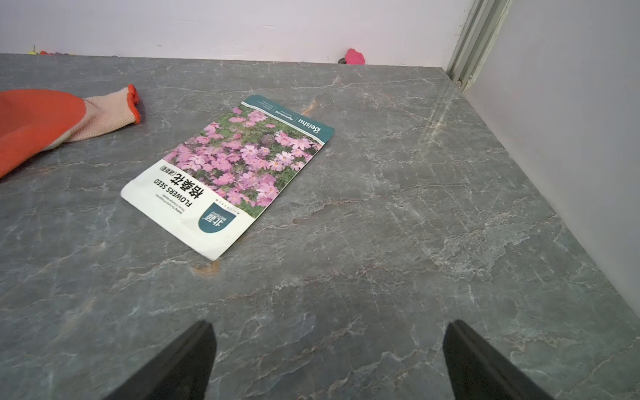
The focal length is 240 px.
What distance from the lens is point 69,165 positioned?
0.737 feet

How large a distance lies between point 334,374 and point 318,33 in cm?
38.3

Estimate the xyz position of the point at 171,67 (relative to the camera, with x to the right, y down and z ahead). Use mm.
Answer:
(-203, -170, 340)

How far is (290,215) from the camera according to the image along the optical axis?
0.202 m

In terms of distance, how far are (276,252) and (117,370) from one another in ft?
0.346

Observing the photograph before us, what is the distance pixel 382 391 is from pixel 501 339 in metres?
0.087

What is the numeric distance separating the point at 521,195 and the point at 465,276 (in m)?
0.117

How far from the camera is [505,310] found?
0.553 feet

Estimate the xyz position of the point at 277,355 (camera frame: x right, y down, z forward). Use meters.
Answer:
(-0.025, 0.086, 0.147)

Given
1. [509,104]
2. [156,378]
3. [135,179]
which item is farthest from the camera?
[509,104]

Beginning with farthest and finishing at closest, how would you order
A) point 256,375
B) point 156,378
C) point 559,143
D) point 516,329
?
point 559,143 → point 516,329 → point 256,375 → point 156,378

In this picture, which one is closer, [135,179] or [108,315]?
[108,315]

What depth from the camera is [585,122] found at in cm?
23.6

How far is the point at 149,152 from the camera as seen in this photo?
0.240 m

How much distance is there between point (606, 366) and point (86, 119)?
0.461 metres

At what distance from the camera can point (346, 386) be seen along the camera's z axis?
0.140m

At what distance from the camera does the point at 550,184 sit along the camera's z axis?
0.853 ft

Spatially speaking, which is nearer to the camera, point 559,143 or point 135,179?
point 135,179

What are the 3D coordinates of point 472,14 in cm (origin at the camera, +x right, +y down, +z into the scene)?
(22.7, -25.7, 35.3)

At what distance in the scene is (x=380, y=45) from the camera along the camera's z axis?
37.2 cm

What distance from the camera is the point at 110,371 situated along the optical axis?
140mm

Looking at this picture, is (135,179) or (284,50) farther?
(284,50)
